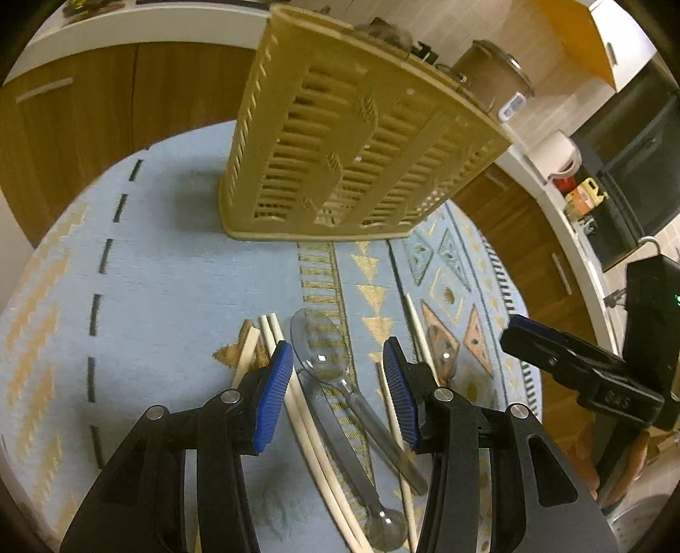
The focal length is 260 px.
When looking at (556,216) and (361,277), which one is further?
(556,216)

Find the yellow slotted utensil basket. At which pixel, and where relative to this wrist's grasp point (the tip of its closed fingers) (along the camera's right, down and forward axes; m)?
[349,141], offset (0.005, -0.106, -0.011)

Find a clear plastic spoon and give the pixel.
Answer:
(323, 349)

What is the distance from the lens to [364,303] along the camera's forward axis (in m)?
0.198

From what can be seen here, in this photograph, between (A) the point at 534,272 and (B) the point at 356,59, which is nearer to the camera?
(B) the point at 356,59

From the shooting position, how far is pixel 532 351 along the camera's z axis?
124mm

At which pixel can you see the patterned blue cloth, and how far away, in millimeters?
(170,298), 134 millimeters

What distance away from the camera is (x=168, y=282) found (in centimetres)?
13.7

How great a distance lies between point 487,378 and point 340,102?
0.273 meters

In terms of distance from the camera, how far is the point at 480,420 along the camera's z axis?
6.5cm

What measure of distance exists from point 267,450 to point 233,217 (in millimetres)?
145

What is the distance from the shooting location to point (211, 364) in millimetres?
131

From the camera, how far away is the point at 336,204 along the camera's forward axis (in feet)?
0.557

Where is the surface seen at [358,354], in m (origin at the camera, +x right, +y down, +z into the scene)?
(0.013, 0.051, 0.177)

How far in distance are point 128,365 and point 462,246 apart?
0.352m

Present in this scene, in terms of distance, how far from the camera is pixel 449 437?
5.7cm

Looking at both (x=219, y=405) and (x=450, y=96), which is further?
(x=450, y=96)

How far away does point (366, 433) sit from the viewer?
0.153 m

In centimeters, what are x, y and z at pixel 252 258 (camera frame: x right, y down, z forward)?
(-6.0, -1.6, 17.1)

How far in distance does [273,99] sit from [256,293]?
0.115 m
